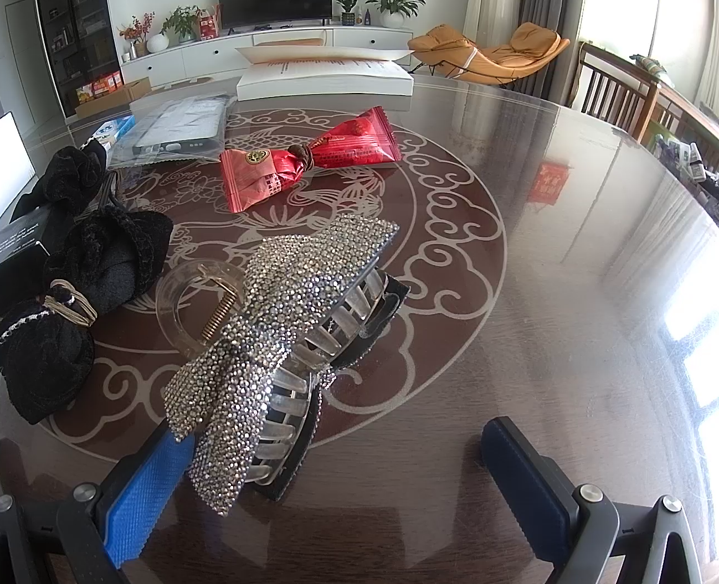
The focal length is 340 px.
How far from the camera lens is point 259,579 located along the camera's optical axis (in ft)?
0.249

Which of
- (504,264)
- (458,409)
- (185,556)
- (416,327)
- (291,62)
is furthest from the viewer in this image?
(291,62)

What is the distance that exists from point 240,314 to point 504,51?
7.832 feet

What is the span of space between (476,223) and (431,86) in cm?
33.2

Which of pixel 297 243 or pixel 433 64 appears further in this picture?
pixel 433 64

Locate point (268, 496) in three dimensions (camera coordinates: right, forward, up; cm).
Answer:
(-2.9, 9.4, -6.7)

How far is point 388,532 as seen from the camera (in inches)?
3.56

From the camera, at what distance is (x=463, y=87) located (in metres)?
0.430

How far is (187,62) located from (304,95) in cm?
271.6

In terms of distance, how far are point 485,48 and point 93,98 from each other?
3.026 m

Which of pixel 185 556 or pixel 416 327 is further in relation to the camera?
pixel 416 327

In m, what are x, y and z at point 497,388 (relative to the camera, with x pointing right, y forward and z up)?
(0.057, 0.127, -0.038)

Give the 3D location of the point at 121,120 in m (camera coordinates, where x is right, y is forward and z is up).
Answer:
(-0.253, 0.271, 0.196)

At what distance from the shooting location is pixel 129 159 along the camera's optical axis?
19.3 centimetres

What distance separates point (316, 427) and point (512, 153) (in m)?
0.292

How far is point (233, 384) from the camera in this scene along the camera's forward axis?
75 millimetres

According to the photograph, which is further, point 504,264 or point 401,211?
point 401,211

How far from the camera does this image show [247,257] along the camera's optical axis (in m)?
0.167

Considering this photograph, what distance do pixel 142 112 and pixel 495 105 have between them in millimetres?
485

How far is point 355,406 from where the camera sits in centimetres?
12.0

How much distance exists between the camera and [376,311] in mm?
122

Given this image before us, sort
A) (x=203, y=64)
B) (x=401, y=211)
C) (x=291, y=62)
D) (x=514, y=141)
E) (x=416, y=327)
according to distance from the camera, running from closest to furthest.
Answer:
(x=416, y=327), (x=401, y=211), (x=514, y=141), (x=291, y=62), (x=203, y=64)

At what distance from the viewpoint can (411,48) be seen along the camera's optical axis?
1655 mm
